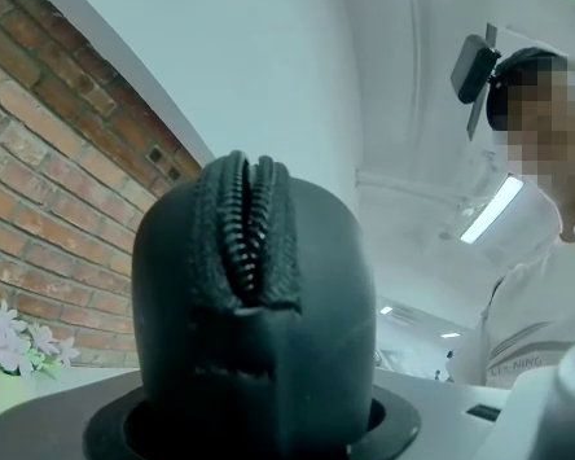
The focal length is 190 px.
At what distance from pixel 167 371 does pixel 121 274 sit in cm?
51.7

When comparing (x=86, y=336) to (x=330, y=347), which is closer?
(x=330, y=347)

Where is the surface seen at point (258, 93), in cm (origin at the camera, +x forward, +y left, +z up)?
(54.1, 7.2, 40.9)

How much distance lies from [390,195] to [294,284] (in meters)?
2.958

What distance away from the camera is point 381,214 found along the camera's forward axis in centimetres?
306.7

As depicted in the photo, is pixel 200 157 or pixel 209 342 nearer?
pixel 209 342

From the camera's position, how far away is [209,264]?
65 mm

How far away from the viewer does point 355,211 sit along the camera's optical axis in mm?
2783

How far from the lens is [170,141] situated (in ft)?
1.530

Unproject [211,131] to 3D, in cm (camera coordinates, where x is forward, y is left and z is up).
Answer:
(42.7, 16.9, 23.8)

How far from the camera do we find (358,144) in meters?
1.962

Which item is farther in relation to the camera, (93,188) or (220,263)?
(93,188)

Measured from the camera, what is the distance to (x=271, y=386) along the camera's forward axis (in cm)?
5.3

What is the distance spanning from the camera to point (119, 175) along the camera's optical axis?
1.187 feet

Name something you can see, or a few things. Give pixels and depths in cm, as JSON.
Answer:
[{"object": "case", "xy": [254, 322], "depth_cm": 5.9}]

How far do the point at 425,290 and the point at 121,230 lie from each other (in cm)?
442.8

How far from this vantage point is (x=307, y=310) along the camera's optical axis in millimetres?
65

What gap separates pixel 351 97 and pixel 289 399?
6.147 feet
